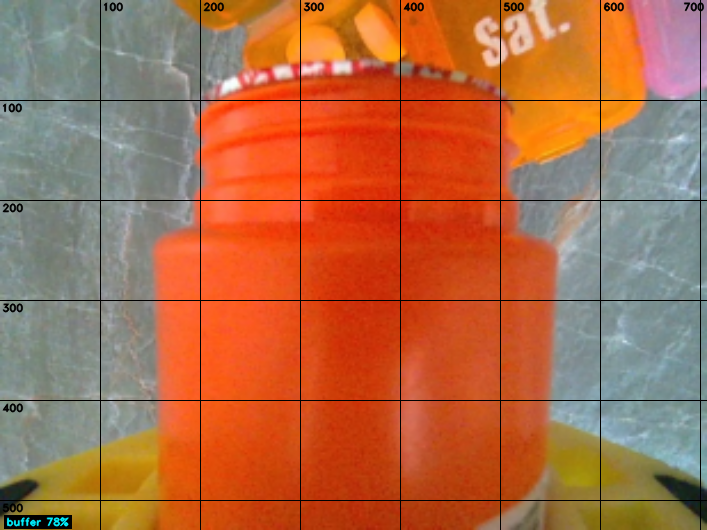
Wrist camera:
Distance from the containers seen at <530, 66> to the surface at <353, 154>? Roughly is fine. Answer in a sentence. From the surface at <353, 154> to the containers seen at <530, 66> it is 4 centimeters.
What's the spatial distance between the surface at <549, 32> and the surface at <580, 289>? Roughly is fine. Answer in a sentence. Measured point to point, the surface at <549, 32> and the surface at <580, 289> are 6 centimeters apart.
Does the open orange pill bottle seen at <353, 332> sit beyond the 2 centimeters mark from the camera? Yes.
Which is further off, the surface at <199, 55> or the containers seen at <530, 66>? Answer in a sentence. Depth comparison of the surface at <199, 55> and the containers seen at <530, 66>: the farther is the surface at <199, 55>.
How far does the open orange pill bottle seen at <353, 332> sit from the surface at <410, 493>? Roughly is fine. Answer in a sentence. From the surface at <410, 493> to the open orange pill bottle seen at <353, 332> it is 2 centimeters.
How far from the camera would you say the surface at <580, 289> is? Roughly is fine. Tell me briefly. The surface at <580, 289> is at a depth of 11 centimeters.
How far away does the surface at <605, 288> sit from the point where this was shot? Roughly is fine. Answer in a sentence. The estimated depth of the surface at <605, 288> from the camera is 10 centimeters.
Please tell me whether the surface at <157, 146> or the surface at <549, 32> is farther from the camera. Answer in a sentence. In this photo, of the surface at <157, 146> and the surface at <549, 32>, the more distant one is the surface at <157, 146>.
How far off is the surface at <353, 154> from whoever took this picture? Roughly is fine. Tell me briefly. The surface at <353, 154> sits 5 centimeters from the camera.
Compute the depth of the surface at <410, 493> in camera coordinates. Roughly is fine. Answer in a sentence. The image puts the surface at <410, 493> at a depth of 5 centimeters.
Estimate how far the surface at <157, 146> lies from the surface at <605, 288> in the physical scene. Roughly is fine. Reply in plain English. Straight-line distance, the surface at <605, 288> to the surface at <157, 146>: 11 centimeters.
